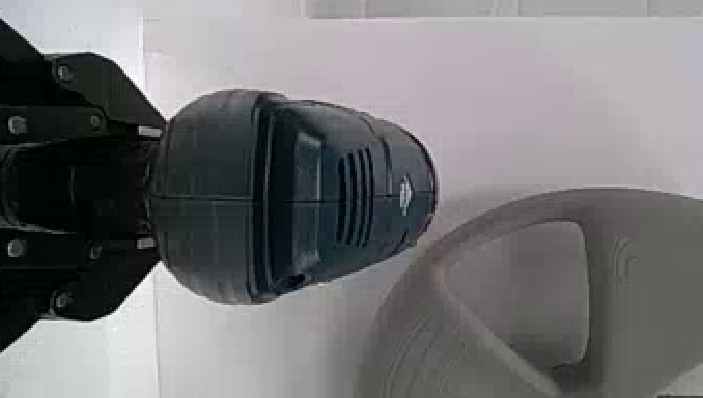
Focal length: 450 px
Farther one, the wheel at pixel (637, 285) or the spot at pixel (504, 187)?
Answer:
I think the spot at pixel (504, 187).
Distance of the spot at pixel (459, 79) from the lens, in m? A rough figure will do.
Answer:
0.29 m.
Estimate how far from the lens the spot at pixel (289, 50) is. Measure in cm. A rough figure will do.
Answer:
29 cm from the camera.
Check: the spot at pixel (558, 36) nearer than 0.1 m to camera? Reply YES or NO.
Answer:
NO
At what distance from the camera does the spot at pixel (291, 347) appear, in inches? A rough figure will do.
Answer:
Around 13 in.
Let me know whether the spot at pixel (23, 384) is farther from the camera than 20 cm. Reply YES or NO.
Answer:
YES
